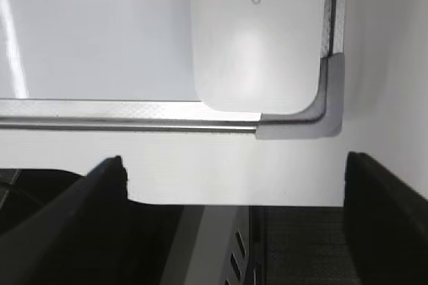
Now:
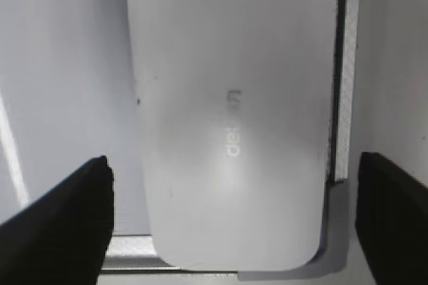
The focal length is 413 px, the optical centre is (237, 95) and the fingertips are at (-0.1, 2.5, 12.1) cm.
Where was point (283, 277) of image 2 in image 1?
[289, 132]
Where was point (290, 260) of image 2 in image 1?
[295, 99]
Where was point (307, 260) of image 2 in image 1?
[308, 104]
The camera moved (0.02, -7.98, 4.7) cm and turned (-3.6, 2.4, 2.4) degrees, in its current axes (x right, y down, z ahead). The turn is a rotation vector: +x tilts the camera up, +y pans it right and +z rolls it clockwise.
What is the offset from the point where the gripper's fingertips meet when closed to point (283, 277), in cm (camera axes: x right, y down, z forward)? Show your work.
Same point in image 1: (289, 132)
Lens distortion: small
Corrected for the turn = (289, 132) rotated by (3.6, -2.4, -2.4) degrees = (272, 104)
Shift in y = 104 − 277 = -173 px
Pixels from centre = 104 − 95 = 9 px
Depth = (focal length × move down − pixels from centre × move ahead) / shift = (413 × (-7.98) − 9 × 4.7) / (-173) = (-3295.74 − 42.3) / (-173) = -3338.04 / (-173) = 19.3 cm
Right of the camera = (x − centre x) × depth / focal length = (283 − 237) × 19.3 / 413 = 2.1 cm
Down from the camera = (y − centre y) × depth / focal length = (277 − 95) × 19.3 / 413 = 8.5 cm
Offset = (right, down, depth) − fingertips = (2.1, 8.5, 19.3) − (-0.1, 2.5, 12.1) = (2.2, 6.0, 7.2) cm
Between the fingers? no
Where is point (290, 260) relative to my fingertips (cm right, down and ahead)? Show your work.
Same point in image 1: (295, 99)
Lens distortion: small
Corrected for the turn = (295, 99) rotated by (3.6, -2.4, -2.4) degrees = (277, 71)
Shift in y = 71 − 260 = -189 px
Pixels from centre = 71 − 95 = -24 px
Depth = (focal length × move down − pixels from centre × move ahead) / shift = (413 × (-7.98) − (-24) × 4.7) / (-189) = (-3295.74 − (-112.8)) / (-189) = -3182.94 / (-189) = 16.8 cm
Right of the camera = (x − centre x) × depth / focal length = (290 − 237) × 16.8 / 413 = 2.2 cm
Down from the camera = (y − centre y) × depth / focal length = (260 − 95) × 16.8 / 413 = 6.7 cm
Offset = (right, down, depth) − fingertips = (2.2, 6.7, 16.8) − (-0.1, 2.5, 12.1) = (2.3, 4.2, 4.7) cm
Between the fingers? no
